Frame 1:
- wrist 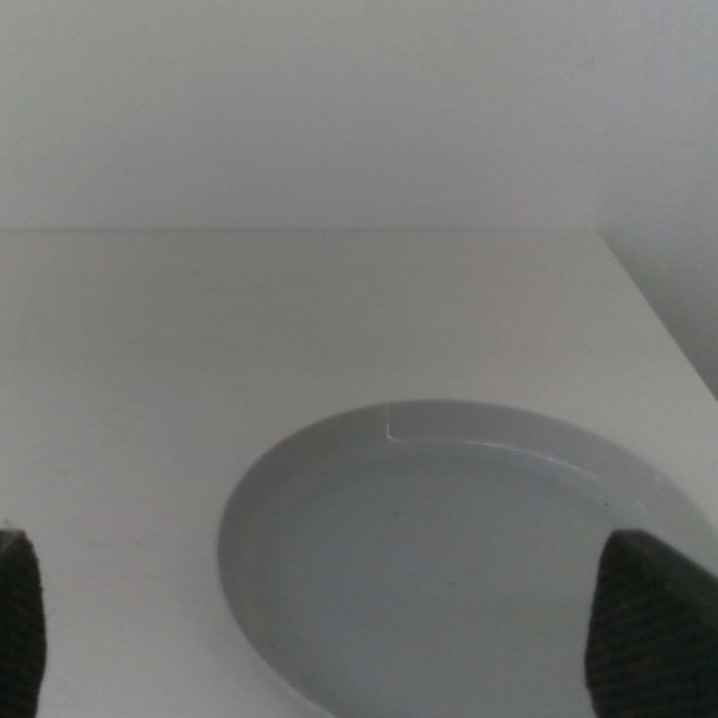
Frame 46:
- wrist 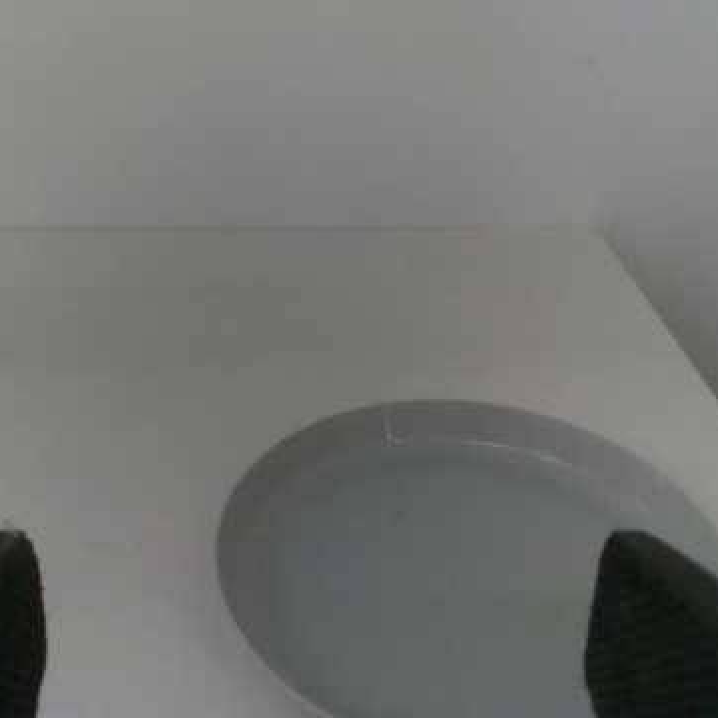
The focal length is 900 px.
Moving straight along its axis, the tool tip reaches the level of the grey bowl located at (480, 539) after 0.21 m.
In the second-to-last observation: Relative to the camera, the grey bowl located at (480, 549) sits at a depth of 0.35 m.
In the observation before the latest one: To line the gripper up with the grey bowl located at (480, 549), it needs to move 0.08 m right.
